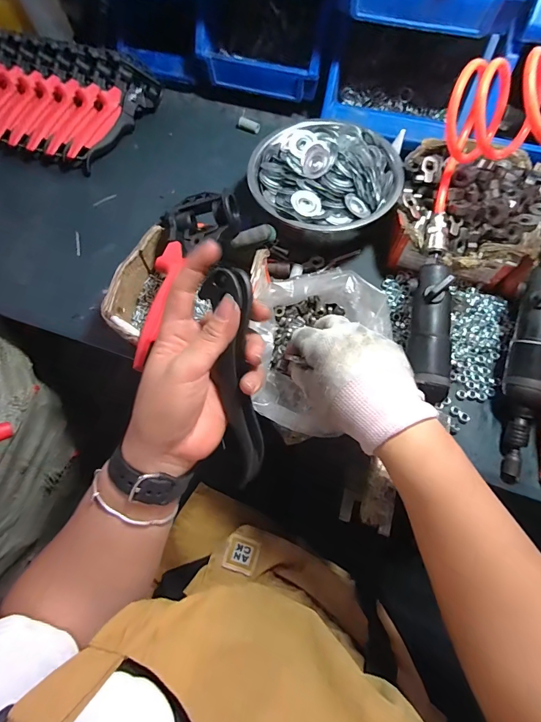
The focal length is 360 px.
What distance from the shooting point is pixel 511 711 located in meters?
0.25

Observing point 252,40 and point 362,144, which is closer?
point 362,144

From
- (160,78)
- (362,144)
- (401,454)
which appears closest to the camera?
(401,454)

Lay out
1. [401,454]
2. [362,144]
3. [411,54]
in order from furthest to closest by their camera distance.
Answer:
[411,54] > [362,144] > [401,454]

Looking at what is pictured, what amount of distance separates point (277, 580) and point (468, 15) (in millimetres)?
643

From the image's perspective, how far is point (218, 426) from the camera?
0.28m

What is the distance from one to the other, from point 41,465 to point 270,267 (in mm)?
439

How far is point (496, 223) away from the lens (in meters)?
0.38

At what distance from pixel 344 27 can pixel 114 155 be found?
1.256 ft

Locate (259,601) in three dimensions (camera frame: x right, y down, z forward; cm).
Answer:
(-0.9, 18.1, 29.7)

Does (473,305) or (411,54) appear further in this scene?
(411,54)

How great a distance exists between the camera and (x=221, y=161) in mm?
548

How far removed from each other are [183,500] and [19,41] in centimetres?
75.7

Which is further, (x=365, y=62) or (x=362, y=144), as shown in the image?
(x=365, y=62)

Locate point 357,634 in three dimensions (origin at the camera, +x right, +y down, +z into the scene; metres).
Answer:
(0.081, 0.255, 0.375)

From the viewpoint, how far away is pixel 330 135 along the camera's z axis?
17.36 inches

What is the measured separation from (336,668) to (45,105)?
77.7 cm

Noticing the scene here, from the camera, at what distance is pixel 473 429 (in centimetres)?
39.4

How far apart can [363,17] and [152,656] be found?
625mm

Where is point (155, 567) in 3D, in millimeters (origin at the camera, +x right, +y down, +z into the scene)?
(-96, 167, 316)

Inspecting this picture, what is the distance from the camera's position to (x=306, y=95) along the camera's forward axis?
0.52 metres

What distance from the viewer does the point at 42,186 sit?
1.677 ft

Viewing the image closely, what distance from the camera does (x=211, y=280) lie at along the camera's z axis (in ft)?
0.83
